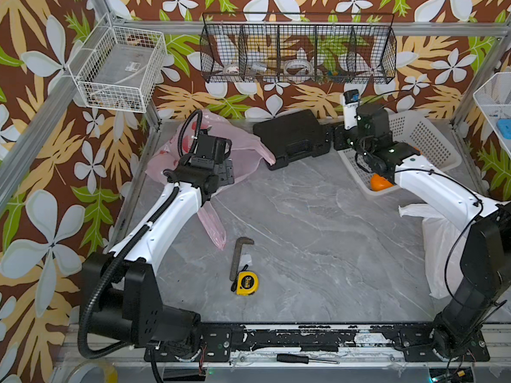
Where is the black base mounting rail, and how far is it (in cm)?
(417, 341), 75.8 cm
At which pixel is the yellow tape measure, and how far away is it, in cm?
(247, 284), 82.3 cm
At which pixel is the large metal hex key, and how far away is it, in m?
(240, 241), 0.914 m
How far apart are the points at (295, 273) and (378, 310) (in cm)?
23.4
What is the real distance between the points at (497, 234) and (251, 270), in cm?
61.6
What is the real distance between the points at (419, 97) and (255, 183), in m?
0.687
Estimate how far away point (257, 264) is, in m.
0.880
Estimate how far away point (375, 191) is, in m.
0.913
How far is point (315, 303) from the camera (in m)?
0.822
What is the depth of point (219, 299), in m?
0.829
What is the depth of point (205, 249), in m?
0.904
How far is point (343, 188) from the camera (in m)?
1.042
